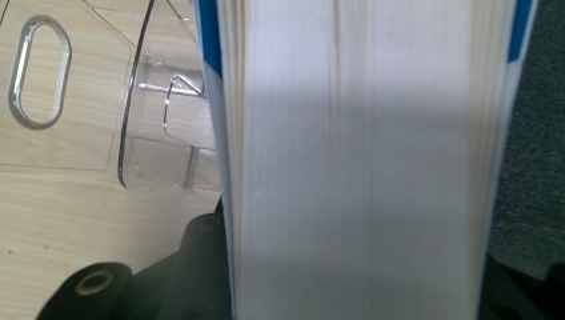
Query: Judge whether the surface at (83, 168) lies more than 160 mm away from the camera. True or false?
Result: True.
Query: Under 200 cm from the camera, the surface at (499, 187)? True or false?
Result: True.
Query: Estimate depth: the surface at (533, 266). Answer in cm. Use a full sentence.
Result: The distance from the camera to the surface at (533, 266) is 87.5 cm.
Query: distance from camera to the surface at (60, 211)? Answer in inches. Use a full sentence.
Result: Seen from the camera, the surface at (60, 211) lies at a depth of 12.4 in.
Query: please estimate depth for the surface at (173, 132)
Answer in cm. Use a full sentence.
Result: In this image, the depth of the surface at (173, 132) is roughly 31.4 cm.
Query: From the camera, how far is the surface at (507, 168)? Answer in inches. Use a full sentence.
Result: The camera is separated from the surface at (507, 168) by 35.6 in.
